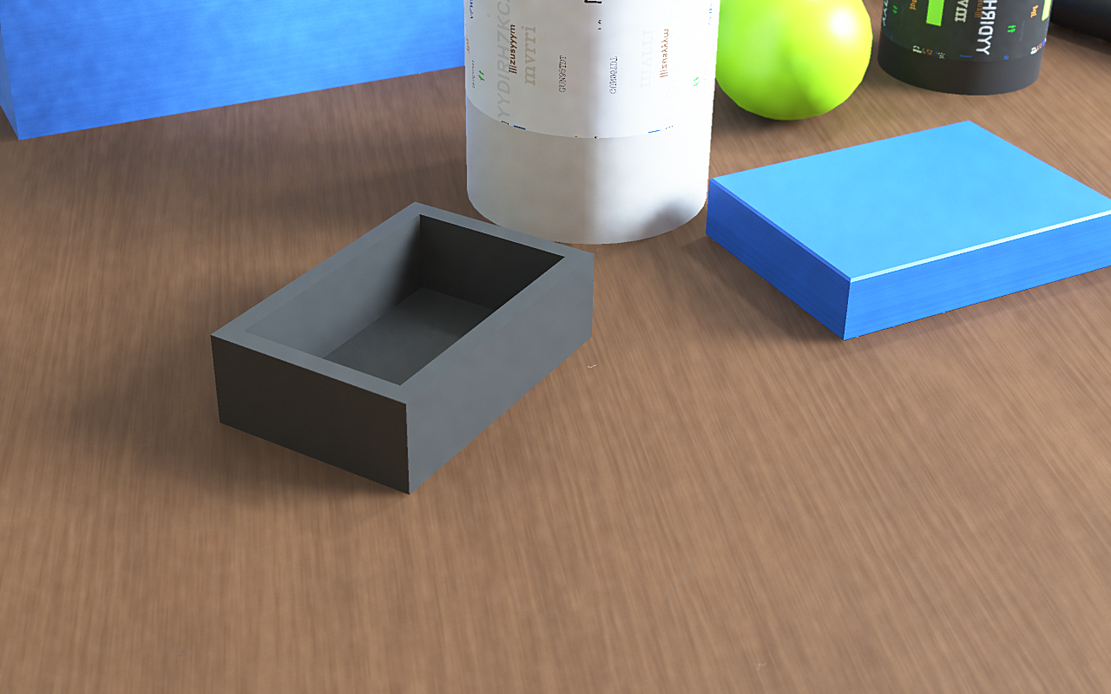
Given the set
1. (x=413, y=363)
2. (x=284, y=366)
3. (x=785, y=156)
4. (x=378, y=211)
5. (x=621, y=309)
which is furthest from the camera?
(x=785, y=156)

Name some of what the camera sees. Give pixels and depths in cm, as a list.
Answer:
- tray [394, 334]: 53.0 cm

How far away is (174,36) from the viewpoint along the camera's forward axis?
2.184ft

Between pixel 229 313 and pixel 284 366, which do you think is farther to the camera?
pixel 229 313

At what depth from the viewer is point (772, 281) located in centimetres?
56.4

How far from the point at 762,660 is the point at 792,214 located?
197 millimetres

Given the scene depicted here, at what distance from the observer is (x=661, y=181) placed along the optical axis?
58.6cm

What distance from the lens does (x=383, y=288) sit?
0.54m

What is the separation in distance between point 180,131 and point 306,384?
23.6 cm

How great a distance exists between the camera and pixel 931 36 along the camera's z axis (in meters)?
0.70

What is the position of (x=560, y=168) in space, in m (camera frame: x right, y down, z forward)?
(0.002, -0.060, 0.577)

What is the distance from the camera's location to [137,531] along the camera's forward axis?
0.45 m

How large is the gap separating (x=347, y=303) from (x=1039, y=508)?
211mm

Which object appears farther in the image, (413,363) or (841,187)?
(841,187)

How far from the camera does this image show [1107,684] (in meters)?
0.40

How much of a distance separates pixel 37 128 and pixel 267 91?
0.303ft

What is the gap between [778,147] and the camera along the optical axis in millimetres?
661

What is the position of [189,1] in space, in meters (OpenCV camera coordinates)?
(-0.142, -0.134, 0.662)
